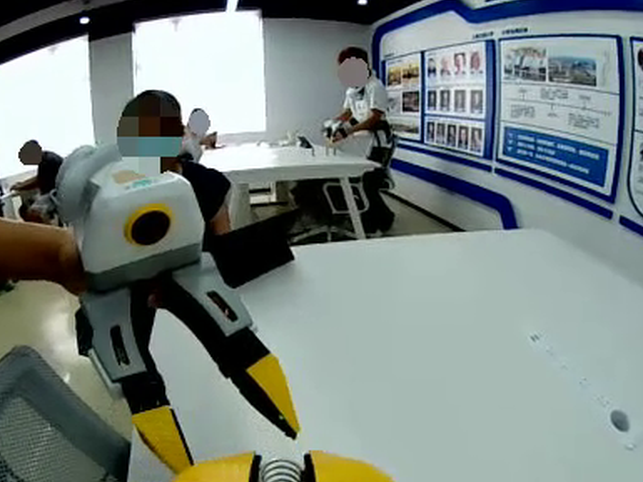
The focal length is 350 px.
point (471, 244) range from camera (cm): 88.7
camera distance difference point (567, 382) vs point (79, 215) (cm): 22.5
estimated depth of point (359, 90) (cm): 267.3
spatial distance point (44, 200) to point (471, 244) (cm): 361.8
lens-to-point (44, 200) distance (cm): 268.6
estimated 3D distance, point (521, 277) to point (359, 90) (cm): 235.8
